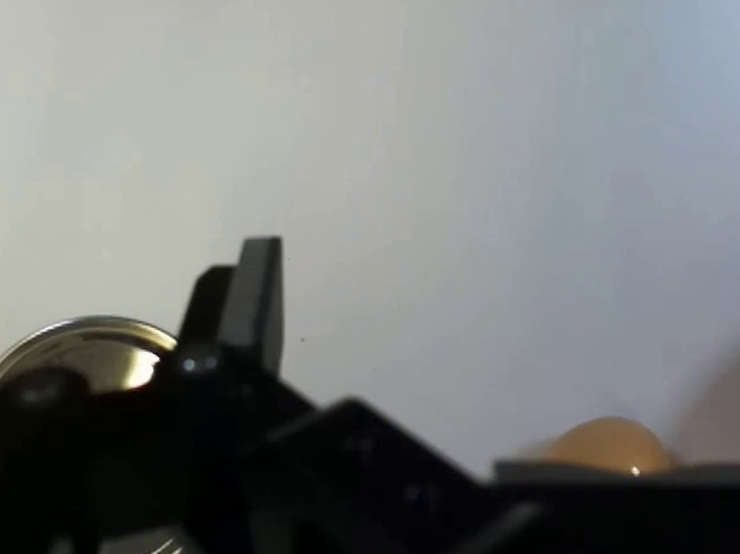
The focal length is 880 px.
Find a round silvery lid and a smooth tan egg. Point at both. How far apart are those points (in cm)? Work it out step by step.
Round silvery lid: pixel (109, 348), depth ≈ 32.0 cm
Smooth tan egg: pixel (612, 445), depth ≈ 30.0 cm
Gap across the image ≈ 17.9 cm
Depth gap = 32.0 - 30.0 = 2.0 cm
Distance = √(gap across the image² + depth gap²) = √(17.9² + 2.0²) = 18.0 cm
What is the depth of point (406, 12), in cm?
34.3
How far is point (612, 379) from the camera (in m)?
0.335
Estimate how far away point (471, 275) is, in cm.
33.4
